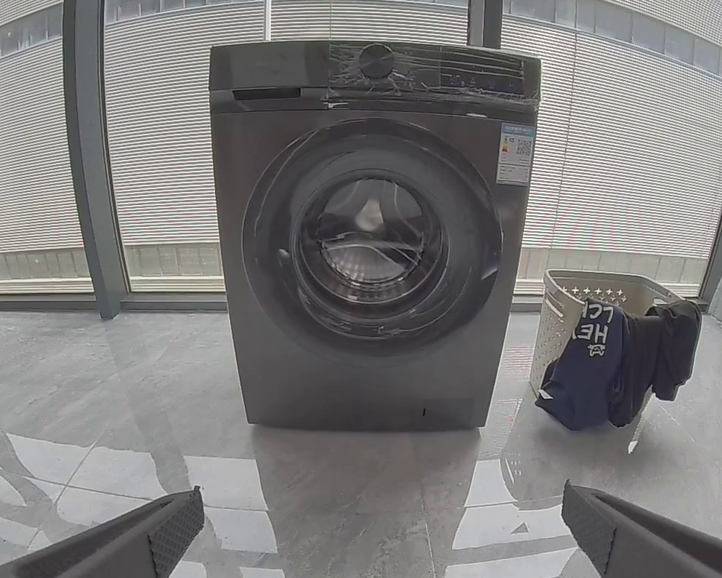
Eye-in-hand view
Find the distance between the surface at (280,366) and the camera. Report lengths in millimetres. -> about 818 mm
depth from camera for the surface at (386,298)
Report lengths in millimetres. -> about 763 mm
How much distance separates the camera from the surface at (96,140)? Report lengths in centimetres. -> about 127.0 cm
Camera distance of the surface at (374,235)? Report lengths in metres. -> about 0.716 m
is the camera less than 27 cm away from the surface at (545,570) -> no
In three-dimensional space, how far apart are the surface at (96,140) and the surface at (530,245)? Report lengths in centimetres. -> about 184.9 cm
